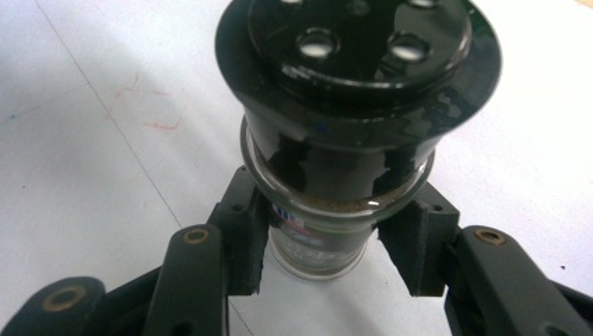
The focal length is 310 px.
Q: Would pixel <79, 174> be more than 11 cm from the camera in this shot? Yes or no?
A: Yes
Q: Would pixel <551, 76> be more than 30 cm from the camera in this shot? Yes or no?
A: No
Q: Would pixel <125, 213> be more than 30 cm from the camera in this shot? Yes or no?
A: No
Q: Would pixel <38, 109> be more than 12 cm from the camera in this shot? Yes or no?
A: Yes
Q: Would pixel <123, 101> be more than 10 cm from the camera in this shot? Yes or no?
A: Yes
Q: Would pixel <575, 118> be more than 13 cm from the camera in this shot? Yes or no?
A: Yes
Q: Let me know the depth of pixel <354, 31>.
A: By my estimate, pixel <354, 31> is 4.2 cm from the camera.
